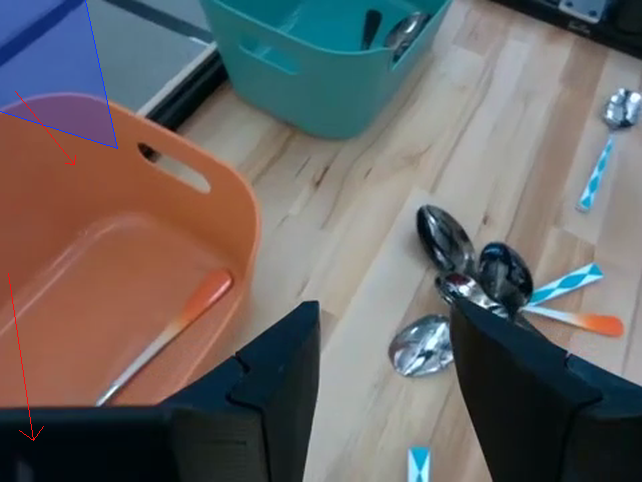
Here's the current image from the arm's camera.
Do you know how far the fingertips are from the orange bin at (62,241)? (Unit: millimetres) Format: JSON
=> {"estimate_mm": 321}
